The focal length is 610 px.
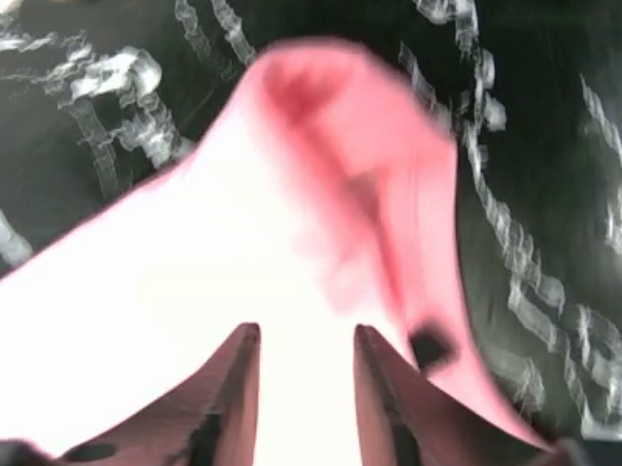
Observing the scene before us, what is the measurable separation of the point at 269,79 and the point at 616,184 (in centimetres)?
9.8

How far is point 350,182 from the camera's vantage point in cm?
17.6

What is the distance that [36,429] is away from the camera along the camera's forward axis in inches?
11.06

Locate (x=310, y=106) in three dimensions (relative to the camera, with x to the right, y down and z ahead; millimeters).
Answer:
(0, -35, 171)

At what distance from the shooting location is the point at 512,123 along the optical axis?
6.59 inches

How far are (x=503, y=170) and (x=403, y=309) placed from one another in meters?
0.052

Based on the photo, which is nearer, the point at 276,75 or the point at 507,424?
the point at 276,75

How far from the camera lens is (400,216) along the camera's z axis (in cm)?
18.0

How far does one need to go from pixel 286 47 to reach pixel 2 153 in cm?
12.3

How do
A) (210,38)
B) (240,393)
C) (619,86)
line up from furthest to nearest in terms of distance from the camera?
(210,38)
(619,86)
(240,393)

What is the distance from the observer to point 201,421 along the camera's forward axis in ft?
0.282

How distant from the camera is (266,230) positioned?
18.7 centimetres

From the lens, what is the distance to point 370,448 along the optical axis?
101 mm

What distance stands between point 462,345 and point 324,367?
4.7cm

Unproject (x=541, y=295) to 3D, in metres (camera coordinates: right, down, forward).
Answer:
(0.070, 0.019, 0.183)

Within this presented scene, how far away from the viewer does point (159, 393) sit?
0.242 meters

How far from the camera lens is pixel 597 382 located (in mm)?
188

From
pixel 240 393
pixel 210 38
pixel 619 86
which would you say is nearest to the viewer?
pixel 240 393

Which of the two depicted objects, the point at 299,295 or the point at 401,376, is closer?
the point at 401,376

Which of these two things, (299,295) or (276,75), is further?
(299,295)

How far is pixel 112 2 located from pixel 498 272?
0.146 meters

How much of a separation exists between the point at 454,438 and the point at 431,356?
120 mm

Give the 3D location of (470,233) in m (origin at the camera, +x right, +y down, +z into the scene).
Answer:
(0.048, 0.000, 0.183)
